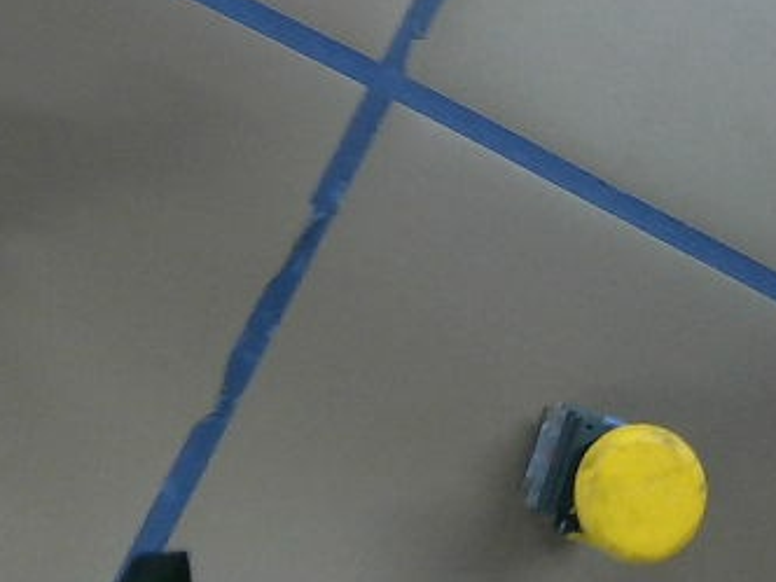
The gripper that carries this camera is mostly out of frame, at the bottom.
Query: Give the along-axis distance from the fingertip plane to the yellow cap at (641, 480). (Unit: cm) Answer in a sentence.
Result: Along the gripper's pointing direction, the yellow cap at (641, 480) lies ahead of the fingertips by 13.9 cm.
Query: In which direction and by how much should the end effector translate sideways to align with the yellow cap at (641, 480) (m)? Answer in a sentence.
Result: The horizontal offset in the image from the tool tip to the yellow cap at (641, 480) is 0.045 m to the right.
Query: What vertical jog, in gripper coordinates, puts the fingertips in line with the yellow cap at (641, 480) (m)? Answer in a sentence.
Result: In the gripper's own frame, the vertical correction needed to align with the yellow cap at (641, 480) is 0.042 m down.
